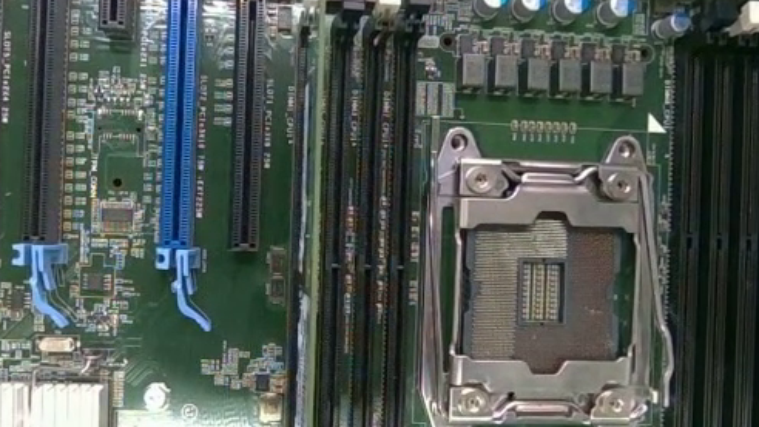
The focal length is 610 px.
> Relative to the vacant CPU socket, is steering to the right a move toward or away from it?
Toward.
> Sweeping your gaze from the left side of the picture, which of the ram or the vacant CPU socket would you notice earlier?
The ram.
